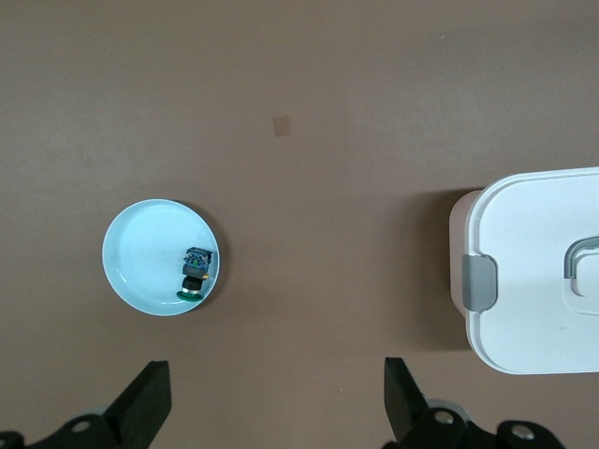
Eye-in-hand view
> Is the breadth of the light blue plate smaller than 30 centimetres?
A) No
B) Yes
B) Yes
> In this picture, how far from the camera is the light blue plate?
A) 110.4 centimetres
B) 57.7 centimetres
B) 57.7 centimetres
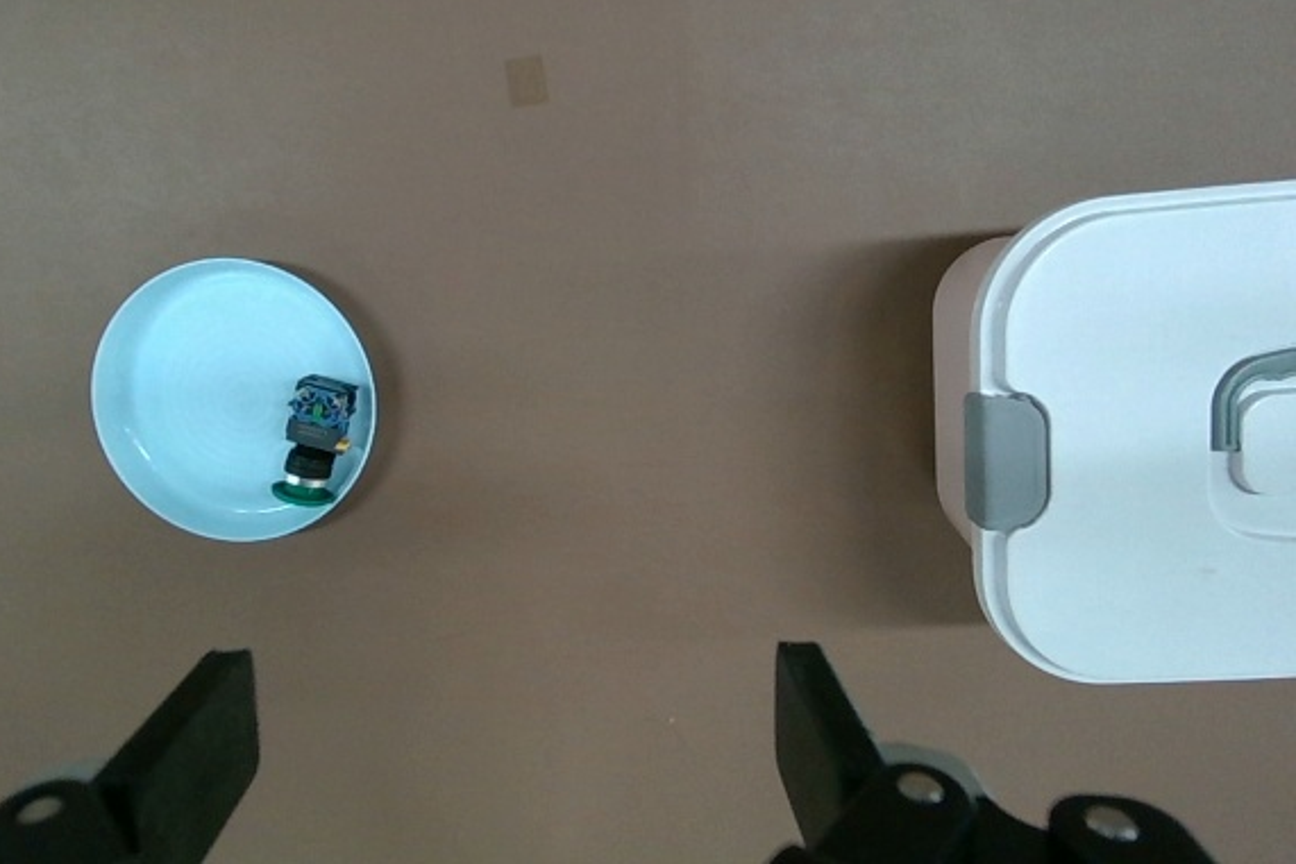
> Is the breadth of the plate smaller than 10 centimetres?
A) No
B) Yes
A) No
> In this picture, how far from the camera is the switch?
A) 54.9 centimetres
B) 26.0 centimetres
A) 54.9 centimetres
